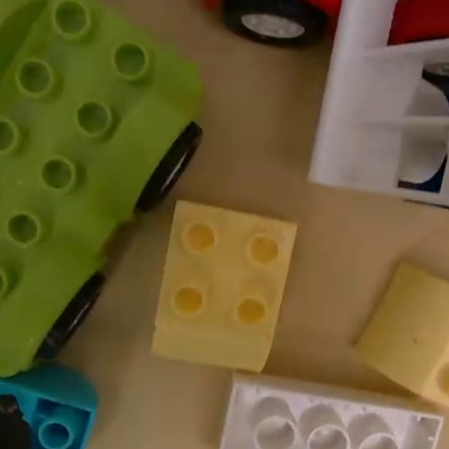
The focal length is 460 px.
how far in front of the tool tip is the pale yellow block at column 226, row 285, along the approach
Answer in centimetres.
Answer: 3.6
